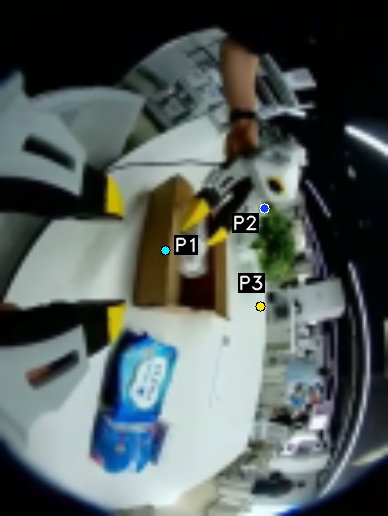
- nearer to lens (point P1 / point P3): point P1
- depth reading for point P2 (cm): 72.7
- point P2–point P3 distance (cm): 59.7
